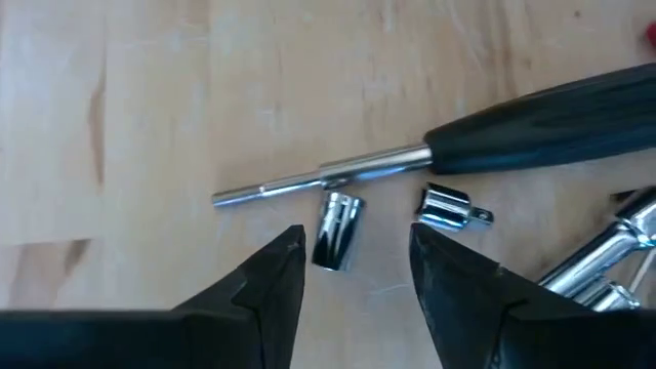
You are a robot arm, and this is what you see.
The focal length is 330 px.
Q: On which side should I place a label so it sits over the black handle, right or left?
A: right
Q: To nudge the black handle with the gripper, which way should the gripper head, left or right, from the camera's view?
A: right
